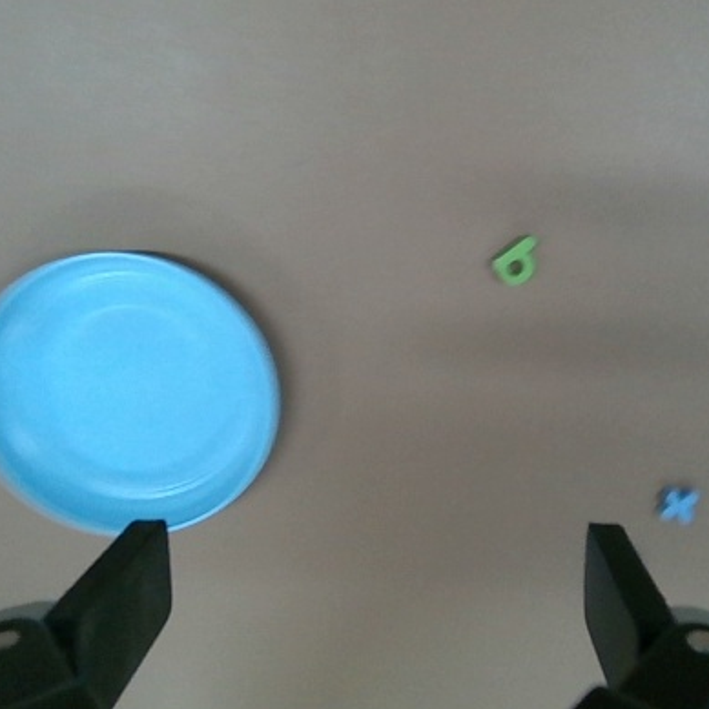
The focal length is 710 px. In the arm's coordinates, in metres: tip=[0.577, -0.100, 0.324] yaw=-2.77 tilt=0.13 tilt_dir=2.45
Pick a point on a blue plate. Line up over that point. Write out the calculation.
Blue plate: at (123, 392)
Where the gripper would land: (376, 292)
Offset right in the image ~ -0.177 m
Offset up in the image ~ -0.064 m
Image right, in the arm's axes = (cos(yaw), sin(yaw)) = (cos(-2.77), sin(-2.77)) = (-0.932, -0.363)
Image up, in the arm's axes = (-sin(yaw), cos(yaw)) = (0.363, -0.932)
Move = offset right * image right + offset up * image up = -0.177 * (-0.932, -0.363) + (-0.064) * (0.363, -0.932) = (0.142, 0.124) m
Target = tip + move = (0.577, -0.100) + (0.142, 0.124) = (0.719, 0.024) m
Distance to move = sqrt(0.142**2 + 0.124**2) = 0.189 m
Lined up to begin with (within 0.02 m)? 0.189 >= 0.02, so no
